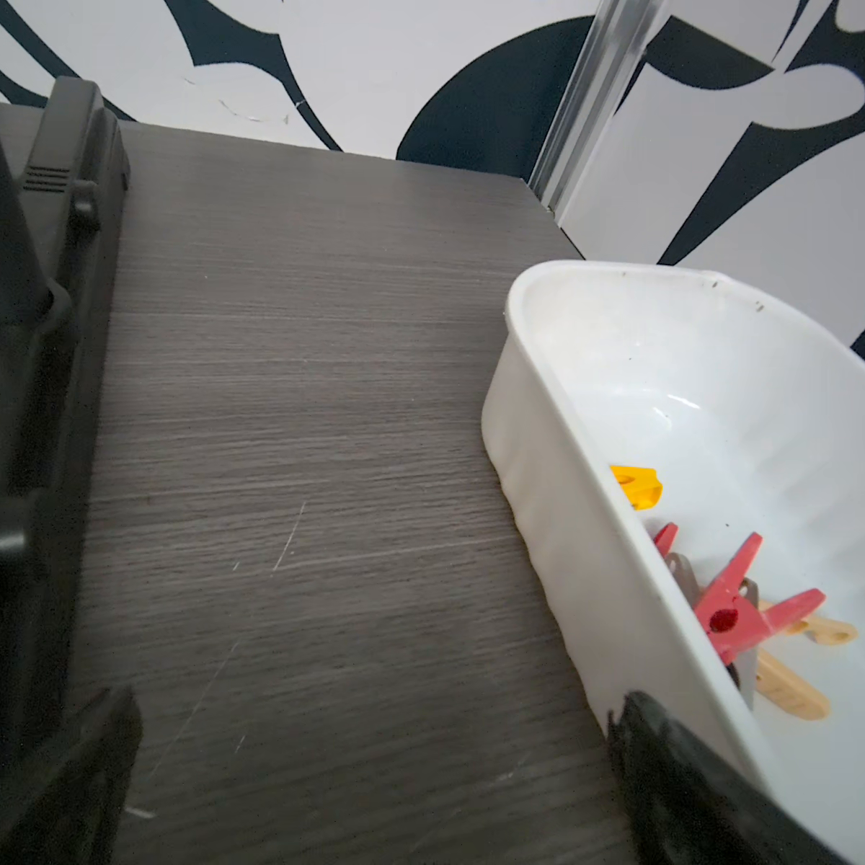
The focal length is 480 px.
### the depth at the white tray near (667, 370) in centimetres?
23.9 cm

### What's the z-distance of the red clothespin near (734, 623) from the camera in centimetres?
16.3 cm

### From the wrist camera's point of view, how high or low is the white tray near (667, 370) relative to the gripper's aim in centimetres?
up: 0.8 cm

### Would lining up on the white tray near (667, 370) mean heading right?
yes

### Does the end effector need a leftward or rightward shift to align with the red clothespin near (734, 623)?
right

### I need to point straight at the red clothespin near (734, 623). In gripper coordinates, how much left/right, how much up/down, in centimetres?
right: 11.5 cm, down: 3.7 cm

